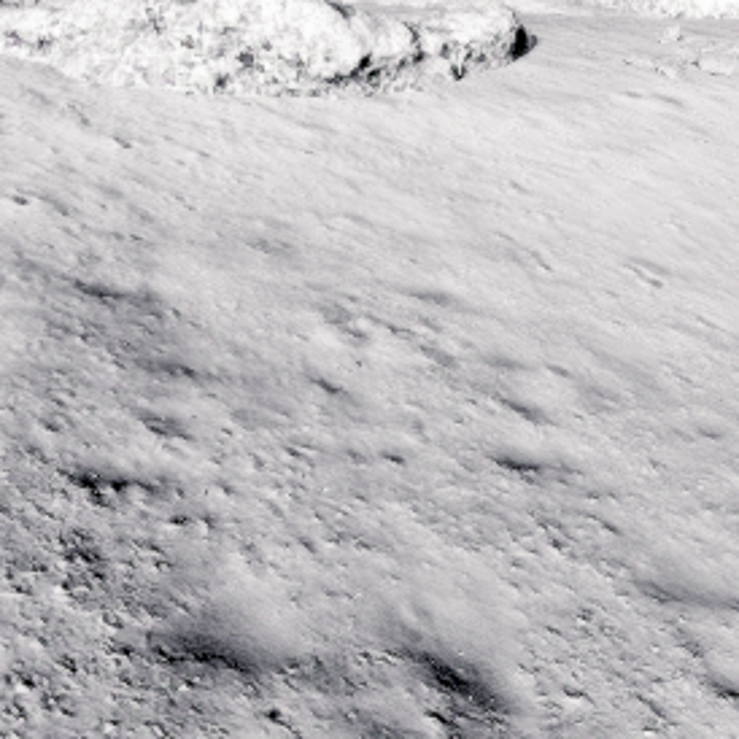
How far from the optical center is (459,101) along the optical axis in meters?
22.3

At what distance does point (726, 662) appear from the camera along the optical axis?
7.30 meters

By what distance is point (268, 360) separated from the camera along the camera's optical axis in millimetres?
10802

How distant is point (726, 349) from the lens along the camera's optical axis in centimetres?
1257

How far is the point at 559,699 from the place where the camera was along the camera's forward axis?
6746mm

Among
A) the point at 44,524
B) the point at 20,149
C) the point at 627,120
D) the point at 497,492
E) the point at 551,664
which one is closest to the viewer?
the point at 551,664

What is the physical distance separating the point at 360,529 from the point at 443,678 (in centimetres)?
173

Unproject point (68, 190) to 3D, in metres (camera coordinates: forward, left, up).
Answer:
(15.16, 4.91, 3.11)

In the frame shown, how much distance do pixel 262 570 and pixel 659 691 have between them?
3.28m

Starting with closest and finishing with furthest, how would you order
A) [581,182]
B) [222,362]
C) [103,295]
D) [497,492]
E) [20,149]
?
1. [497,492]
2. [222,362]
3. [103,295]
4. [20,149]
5. [581,182]

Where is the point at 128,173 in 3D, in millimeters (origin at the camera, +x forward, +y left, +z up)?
(16354, 4309, 3677)

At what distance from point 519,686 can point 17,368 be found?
6.06m

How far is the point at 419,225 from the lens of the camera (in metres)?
15.5

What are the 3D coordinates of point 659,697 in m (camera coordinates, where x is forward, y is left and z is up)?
(6.88, -2.28, -2.49)

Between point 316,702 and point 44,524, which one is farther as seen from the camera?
point 44,524

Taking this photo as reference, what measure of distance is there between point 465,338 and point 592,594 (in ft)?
15.8

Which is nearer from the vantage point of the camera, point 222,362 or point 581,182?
point 222,362

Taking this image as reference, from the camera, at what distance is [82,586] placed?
7.12 metres

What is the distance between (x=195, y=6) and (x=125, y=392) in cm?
1512

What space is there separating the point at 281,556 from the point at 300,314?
4829 millimetres

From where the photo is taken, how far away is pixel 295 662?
6.77 metres

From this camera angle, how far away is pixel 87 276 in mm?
12203
